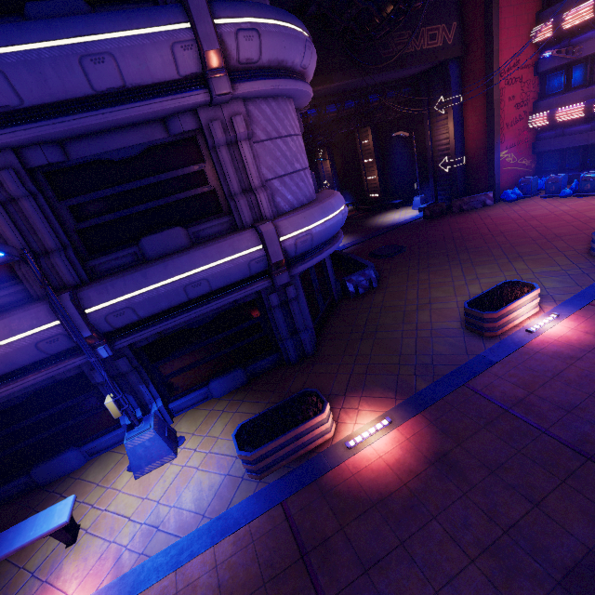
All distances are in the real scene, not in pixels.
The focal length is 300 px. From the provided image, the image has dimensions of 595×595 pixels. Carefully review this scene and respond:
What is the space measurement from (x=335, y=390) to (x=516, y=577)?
190 inches

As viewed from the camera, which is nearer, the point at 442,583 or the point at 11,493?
the point at 442,583

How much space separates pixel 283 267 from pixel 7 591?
28.7 feet

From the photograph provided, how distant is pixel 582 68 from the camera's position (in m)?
17.5

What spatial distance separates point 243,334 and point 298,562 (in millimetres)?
5959

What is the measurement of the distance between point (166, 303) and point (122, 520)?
4839 millimetres

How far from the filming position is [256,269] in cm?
801

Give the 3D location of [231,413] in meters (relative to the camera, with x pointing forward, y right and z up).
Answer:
(8.66, -1.93, -3.37)

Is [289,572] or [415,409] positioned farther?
[415,409]

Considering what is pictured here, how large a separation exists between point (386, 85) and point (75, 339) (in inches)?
915

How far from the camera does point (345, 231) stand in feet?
81.5

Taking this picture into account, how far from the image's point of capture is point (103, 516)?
22.1ft

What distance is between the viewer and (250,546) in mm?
5359

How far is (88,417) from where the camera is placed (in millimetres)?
8430

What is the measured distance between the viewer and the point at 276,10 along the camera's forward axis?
276 inches

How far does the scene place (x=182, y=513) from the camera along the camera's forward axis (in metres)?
6.27

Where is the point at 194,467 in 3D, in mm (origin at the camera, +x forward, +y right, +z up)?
(7273, -2512, -4148)

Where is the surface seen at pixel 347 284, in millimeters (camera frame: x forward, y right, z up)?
(13164, 2201, 596)

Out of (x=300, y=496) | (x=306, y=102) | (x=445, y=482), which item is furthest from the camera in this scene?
(x=306, y=102)

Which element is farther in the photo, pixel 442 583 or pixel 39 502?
pixel 39 502

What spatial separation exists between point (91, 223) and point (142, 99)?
3.08 m

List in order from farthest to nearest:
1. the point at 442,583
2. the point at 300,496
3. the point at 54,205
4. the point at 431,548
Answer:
the point at 54,205 > the point at 300,496 > the point at 431,548 > the point at 442,583

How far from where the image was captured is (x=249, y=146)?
781 cm
